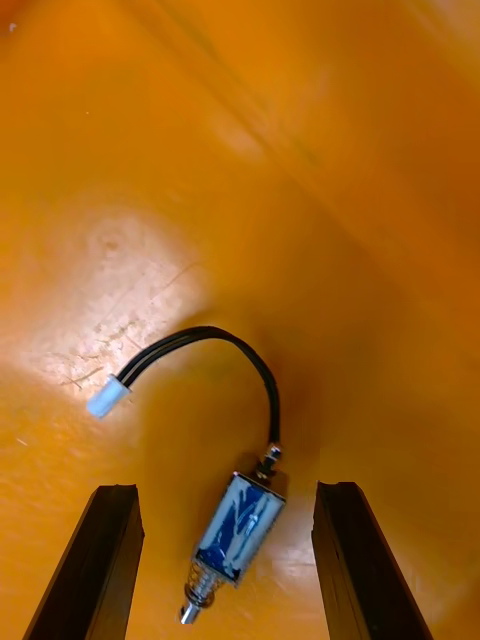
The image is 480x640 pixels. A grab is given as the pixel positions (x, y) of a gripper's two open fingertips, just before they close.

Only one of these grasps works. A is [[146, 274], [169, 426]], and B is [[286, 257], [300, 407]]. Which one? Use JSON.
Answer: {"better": "A", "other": "slips"}

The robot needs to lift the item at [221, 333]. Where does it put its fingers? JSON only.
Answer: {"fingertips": [[154, 251], [216, 417]]}

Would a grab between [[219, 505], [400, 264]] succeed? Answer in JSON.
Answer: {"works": false, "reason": "finger_hits_object"}

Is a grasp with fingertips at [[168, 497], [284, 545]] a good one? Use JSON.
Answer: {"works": true}

